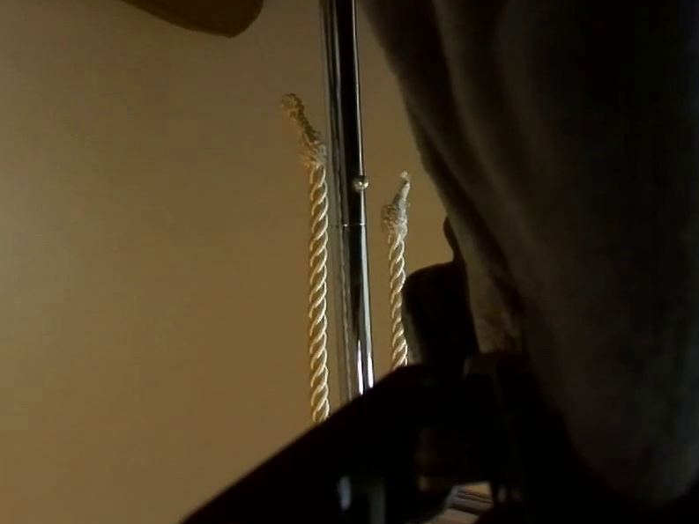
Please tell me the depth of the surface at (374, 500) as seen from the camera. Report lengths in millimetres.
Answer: 100 millimetres
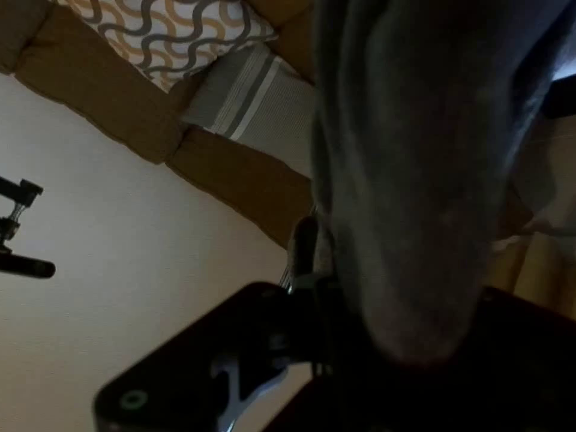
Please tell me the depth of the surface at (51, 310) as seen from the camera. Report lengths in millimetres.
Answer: 1504 millimetres
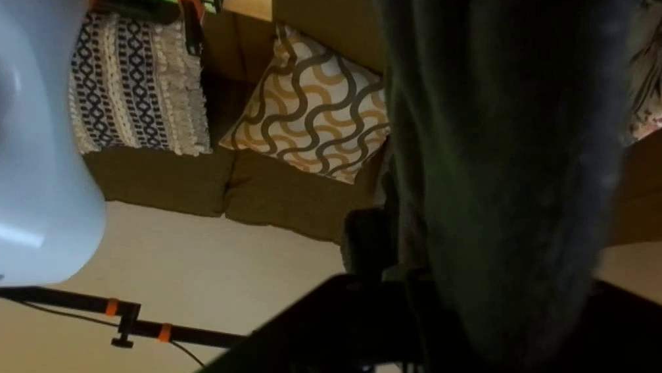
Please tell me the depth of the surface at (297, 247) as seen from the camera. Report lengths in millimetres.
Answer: 1787 millimetres
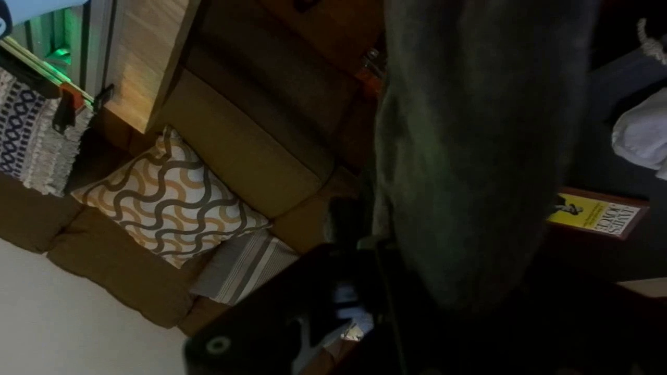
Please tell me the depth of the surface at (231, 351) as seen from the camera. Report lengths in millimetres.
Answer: 81 millimetres
